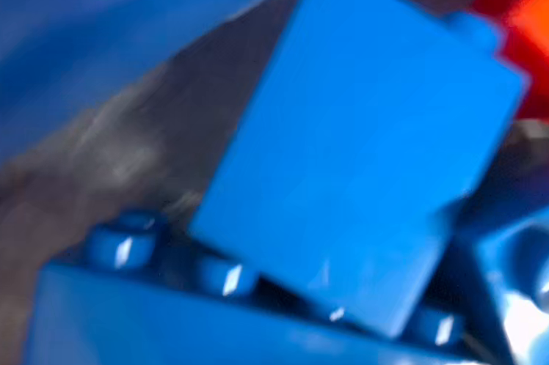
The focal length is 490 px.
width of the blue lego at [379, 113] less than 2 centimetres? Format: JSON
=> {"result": false}
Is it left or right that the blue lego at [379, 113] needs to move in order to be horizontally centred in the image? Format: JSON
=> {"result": "left"}
